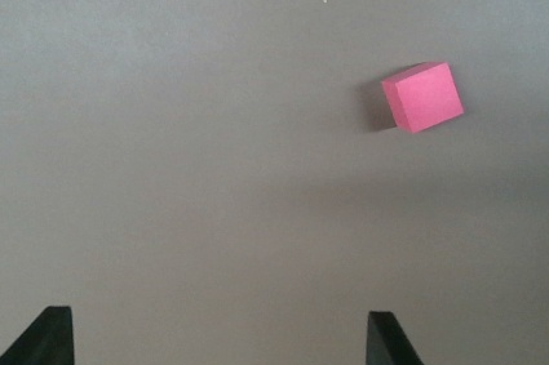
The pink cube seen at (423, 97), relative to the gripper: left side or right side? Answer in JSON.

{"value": "right"}

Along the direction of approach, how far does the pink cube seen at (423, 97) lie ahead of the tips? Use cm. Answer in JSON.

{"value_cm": 37.9}

